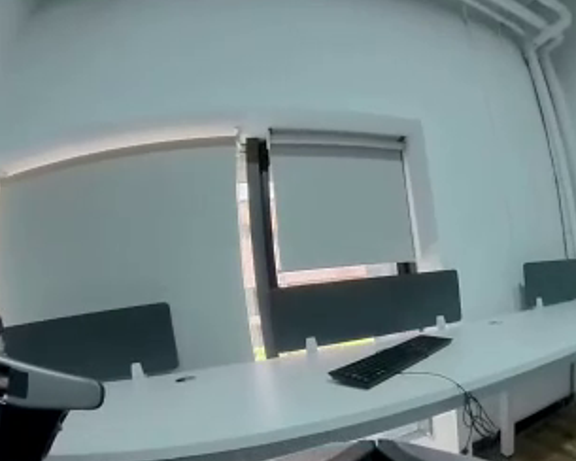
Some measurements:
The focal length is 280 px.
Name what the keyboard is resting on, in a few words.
On the long white desk.
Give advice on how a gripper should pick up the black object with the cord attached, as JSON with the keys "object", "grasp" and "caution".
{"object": "black keyboard", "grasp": "grip it across its narrow width near the middle and lift it level", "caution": "avoid pressing the keys and don't pull on the cable"}
which one closer to camera, pixel column 554, row 352 or pixel column 271, row 148?
Pixel column 554, row 352.
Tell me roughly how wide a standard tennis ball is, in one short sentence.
A standard tennis ball is about 6.7 centimetres in diameter.
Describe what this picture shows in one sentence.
A long white desk with dark divider panels and a black wired keyboard stands in front of windows with their blinds lowered, in a pale-walled room.
Distance from camera: which is greater, pixel column 159, row 231 or pixel column 395, row 371?
Pixel column 159, row 231.
What distance is there between the keyboard at column 391, row 359 and pixel column 395, row 371? (Unit: centimetres)
7.1 cm.
What distance is the keyboard at column 391, row 359 from the camera at? (Unit: centimetres)
62.7 cm.
